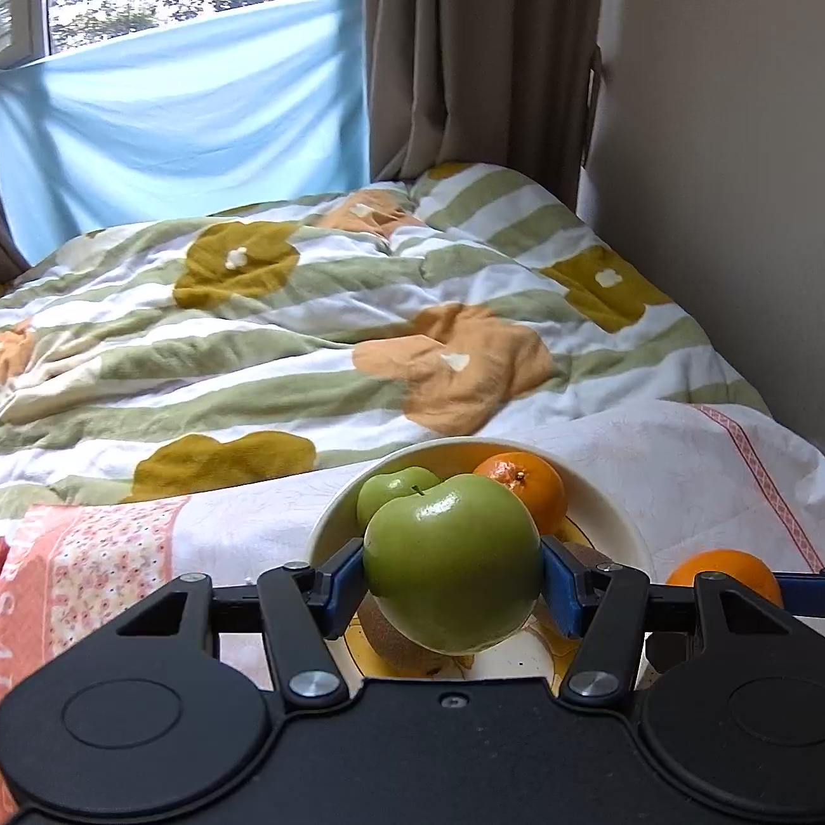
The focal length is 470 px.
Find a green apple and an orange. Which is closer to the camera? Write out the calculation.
Green apple: at (452, 556), depth: about 11.7 cm
Orange: at (530, 476), depth: about 26.8 cm
Comparison: 11.7 < 26.8
Closer to the camera: green apple
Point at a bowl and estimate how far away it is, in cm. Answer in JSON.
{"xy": [537, 651], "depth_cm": 25.0}
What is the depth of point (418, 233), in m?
0.91
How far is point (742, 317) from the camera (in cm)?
85.4
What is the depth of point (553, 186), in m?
1.26
